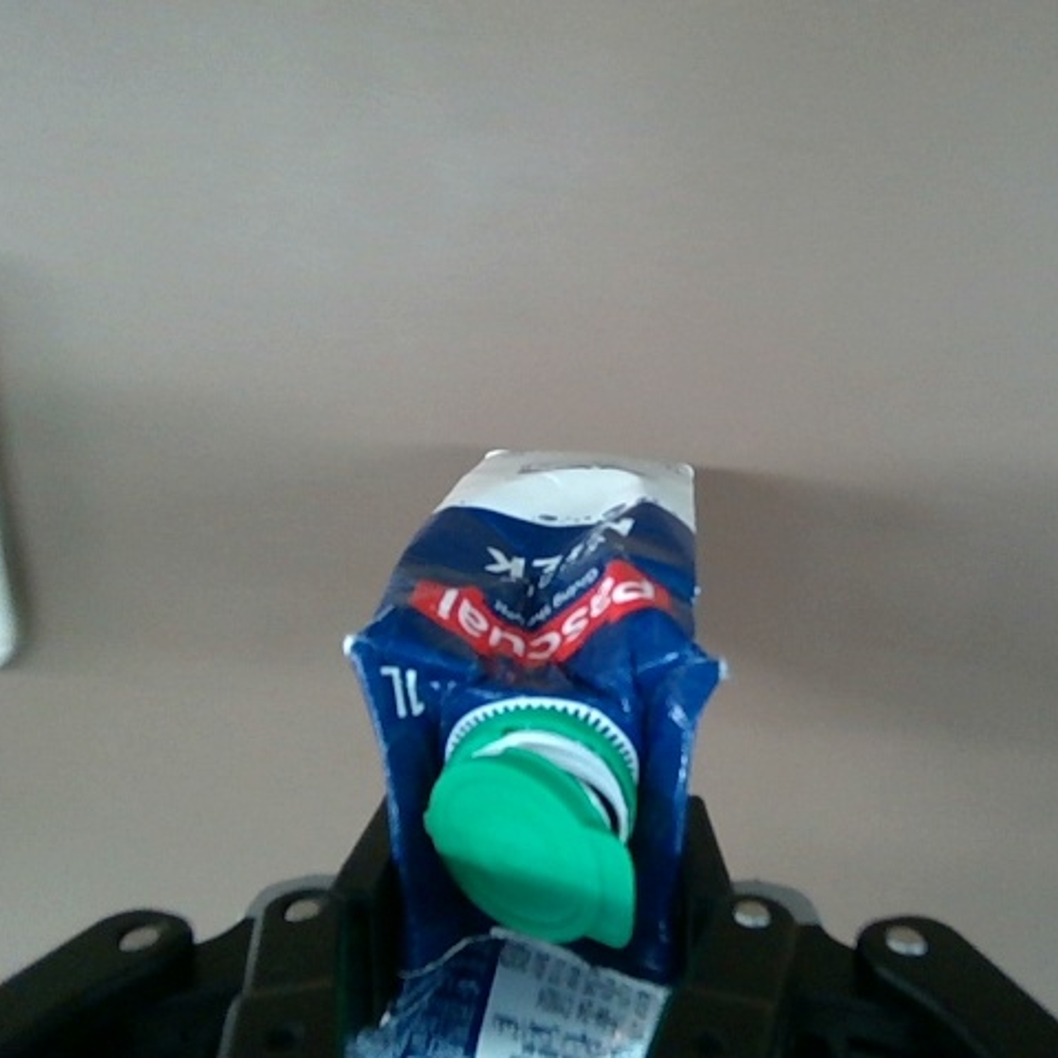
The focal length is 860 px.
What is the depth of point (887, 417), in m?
0.382
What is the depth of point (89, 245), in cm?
40.5
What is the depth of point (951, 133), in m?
0.348
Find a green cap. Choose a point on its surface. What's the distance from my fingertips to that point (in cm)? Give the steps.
Where the fingertips would meet: at (551, 843), depth ≈ 16.4 cm
Green cap: at (530, 838), depth ≈ 11.9 cm
Forward = object depth - fingertip depth = 11.9 - 16.4 = -4.5 cm
Right of the fingertips ≈ 0.0 cm
Down from the fingertips ≈ -1.7 cm
Distance = √(forward² + right² + down²) = √((-4.5)² + 0.0² + (-1.7)²) = 4.8 cm
